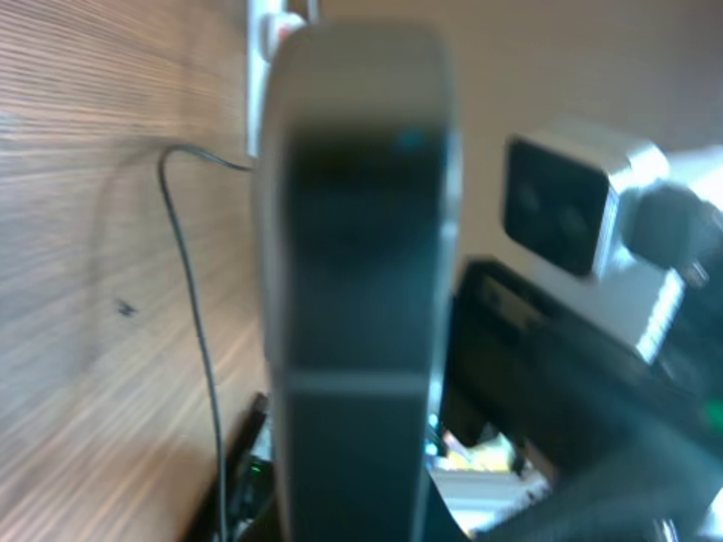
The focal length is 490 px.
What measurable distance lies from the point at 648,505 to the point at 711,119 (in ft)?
3.159

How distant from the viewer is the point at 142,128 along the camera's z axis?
31.1cm

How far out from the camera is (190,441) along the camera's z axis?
43.2 centimetres

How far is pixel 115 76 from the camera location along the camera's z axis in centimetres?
27.8

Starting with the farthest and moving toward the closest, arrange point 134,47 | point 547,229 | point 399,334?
point 134,47, point 547,229, point 399,334

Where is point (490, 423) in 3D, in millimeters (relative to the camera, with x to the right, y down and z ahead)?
(49, 59, 187)

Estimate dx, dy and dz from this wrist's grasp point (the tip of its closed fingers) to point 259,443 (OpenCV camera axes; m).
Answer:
(-0.131, 0.189, 0.535)

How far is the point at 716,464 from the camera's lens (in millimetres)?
116

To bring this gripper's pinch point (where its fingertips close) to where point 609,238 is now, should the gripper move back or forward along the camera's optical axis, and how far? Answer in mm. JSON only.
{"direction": "forward", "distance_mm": 45}

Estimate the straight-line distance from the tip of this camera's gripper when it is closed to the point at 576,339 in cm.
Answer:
9.4

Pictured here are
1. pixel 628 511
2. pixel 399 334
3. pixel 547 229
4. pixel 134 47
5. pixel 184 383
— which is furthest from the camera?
pixel 184 383

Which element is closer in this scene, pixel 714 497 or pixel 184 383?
pixel 714 497

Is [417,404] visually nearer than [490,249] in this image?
Yes

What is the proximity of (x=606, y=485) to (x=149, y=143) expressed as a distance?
1.045 ft

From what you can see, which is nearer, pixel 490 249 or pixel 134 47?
pixel 134 47

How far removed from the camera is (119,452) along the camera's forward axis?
31.5 centimetres

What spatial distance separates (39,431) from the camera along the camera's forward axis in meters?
0.238

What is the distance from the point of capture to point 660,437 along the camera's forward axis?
0.122 meters

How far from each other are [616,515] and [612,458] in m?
0.013

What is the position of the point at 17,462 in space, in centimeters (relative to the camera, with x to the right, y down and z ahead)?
(-16.1, 9.0, 22.5)

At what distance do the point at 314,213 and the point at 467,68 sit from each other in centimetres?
87.4

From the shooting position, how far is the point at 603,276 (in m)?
0.150

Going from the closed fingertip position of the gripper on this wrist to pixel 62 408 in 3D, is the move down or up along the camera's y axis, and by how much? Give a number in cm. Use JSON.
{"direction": "down", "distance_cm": 3.8}

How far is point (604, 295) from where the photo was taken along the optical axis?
159 mm

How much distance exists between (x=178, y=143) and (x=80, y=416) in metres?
0.200

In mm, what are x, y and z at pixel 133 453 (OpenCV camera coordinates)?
(-157, 126, 333)

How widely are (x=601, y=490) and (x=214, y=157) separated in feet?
1.320
